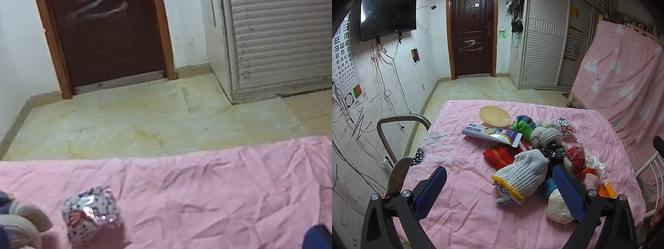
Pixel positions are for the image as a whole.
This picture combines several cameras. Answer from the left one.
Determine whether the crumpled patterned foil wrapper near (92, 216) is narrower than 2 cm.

No

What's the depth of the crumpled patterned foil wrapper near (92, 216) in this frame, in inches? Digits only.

12.5

